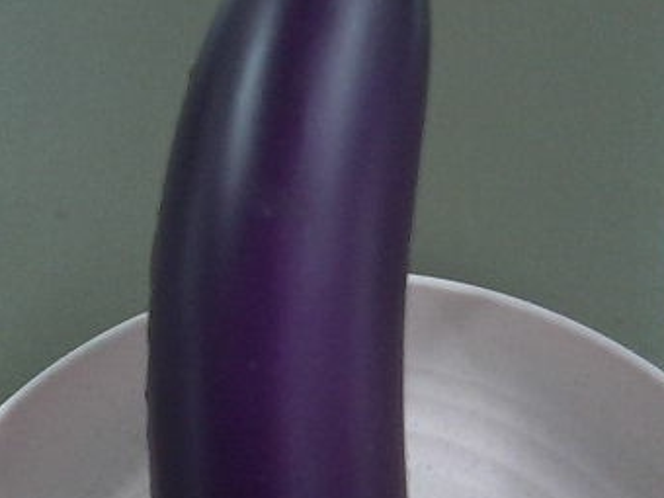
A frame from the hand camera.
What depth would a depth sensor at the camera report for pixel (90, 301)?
about 25.0 centimetres
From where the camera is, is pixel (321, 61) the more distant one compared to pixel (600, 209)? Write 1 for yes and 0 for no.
0
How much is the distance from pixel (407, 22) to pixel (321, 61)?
about 5.3 centimetres
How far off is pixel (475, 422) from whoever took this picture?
about 22.3 centimetres
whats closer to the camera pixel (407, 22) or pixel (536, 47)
pixel (407, 22)
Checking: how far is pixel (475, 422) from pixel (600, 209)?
about 7.1 centimetres
